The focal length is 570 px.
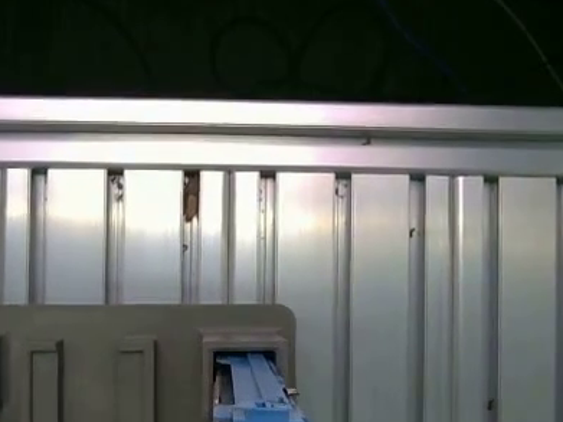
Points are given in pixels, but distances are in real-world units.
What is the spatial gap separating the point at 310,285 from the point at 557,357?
0.14 meters

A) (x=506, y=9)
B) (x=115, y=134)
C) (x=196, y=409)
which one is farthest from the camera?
(x=506, y=9)

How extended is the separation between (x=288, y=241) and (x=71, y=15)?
3.403 feet

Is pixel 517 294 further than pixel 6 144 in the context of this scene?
Yes

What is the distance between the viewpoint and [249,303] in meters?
0.30

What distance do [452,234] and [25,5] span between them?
1115 millimetres

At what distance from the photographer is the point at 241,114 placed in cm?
30.7

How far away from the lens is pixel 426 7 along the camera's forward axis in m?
1.23

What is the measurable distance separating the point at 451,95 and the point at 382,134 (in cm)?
96.8

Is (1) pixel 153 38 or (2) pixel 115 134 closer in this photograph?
(2) pixel 115 134

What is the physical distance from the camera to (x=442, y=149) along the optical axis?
318mm

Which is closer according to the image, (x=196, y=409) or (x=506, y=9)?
(x=196, y=409)

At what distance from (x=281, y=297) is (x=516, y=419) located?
142 mm

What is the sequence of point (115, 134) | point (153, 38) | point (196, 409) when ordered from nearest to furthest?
1. point (196, 409)
2. point (115, 134)
3. point (153, 38)

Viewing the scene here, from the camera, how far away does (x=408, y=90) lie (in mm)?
1212

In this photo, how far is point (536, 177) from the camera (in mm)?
324

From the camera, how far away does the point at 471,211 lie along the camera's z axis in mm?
318

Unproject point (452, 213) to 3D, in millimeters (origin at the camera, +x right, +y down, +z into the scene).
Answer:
(91, 2, 318)

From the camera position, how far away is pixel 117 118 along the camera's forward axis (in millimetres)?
299

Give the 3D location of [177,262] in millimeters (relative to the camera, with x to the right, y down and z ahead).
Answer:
(-54, 27, 294)

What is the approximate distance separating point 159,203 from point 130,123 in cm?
4.5

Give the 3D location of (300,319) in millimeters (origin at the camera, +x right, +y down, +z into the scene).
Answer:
(10, 57, 299)

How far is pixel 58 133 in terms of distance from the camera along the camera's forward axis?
0.970 ft
